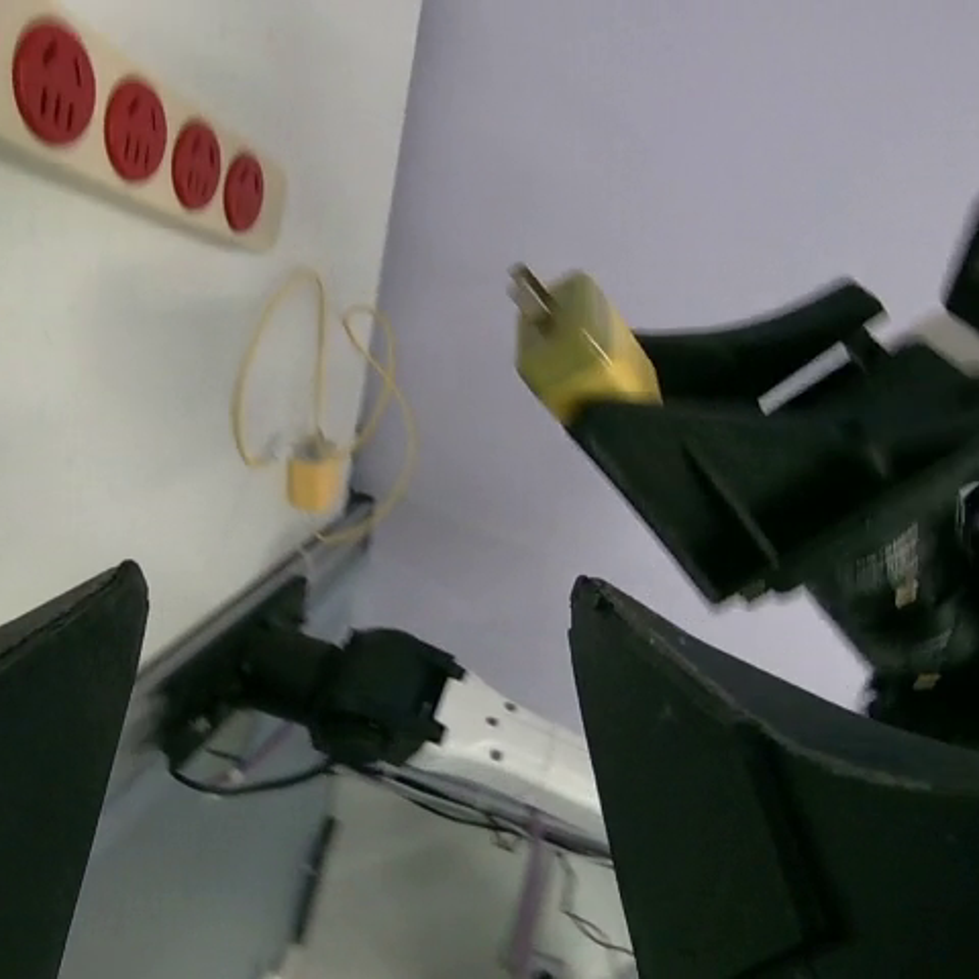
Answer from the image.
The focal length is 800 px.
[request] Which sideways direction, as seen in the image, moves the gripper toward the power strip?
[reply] left
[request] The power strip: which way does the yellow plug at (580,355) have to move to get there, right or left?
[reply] left
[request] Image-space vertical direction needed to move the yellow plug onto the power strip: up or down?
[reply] up
